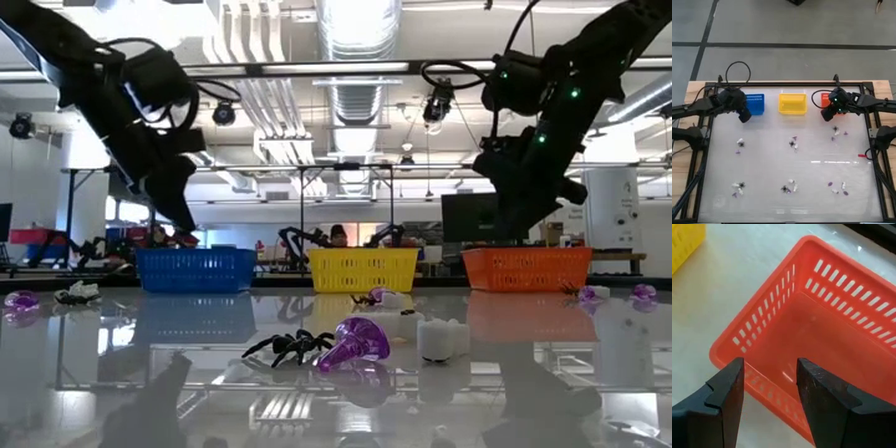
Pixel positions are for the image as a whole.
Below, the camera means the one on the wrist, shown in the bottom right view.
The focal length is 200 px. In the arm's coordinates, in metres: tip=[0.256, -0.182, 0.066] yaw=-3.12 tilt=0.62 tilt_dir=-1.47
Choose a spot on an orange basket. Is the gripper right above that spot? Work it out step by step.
Orange basket: pixel (838, 336)
Spot straight below the gripper: (773, 377)
Error right in the image ≈ 0.059 m
Error up in the image ≈ 0.036 m
Image right, in the arm's axes = (cos(yaw), sin(yaw)) = (cos(-3.12), sin(-3.12)) = (-1.000, -0.022)
Image up, in the arm's axes = (-sin(yaw), cos(yaw)) = (0.022, -1.000)
Move = error right × image right + error up × image up = 0.059 × (-1.000, -0.022) + 0.036 × (0.022, -1.000) = (-0.058, -0.037) m
Target = tip + move = (0.256, -0.182) + (-0.058, -0.037) = (0.198, -0.219) m
Distance to move = √((-0.058)² + (-0.037)²) = 0.069 m
Lined up (within 0.02 m)? 0.069 ≥ 0.02, so no
